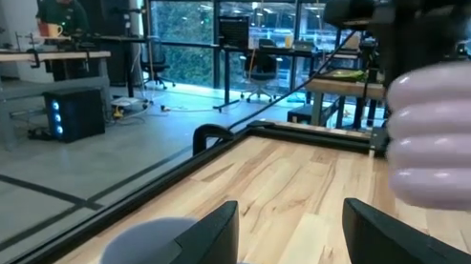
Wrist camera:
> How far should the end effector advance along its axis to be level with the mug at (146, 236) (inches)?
approx. 4.6 inches
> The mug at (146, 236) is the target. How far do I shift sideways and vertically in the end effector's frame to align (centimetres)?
left 10.3 centimetres, down 8.9 centimetres
